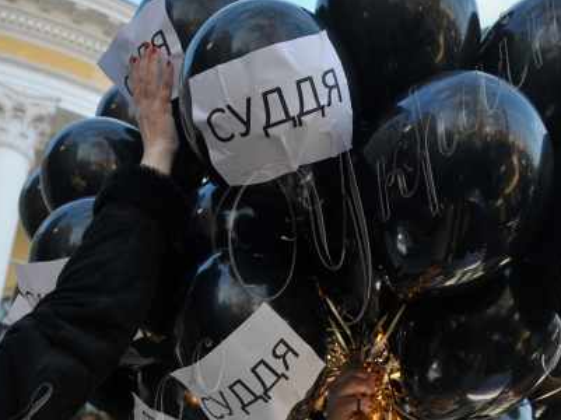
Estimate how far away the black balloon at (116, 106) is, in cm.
240.0
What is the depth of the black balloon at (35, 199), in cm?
264.5
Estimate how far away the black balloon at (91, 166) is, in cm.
202.0
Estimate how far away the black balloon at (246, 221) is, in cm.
166.4
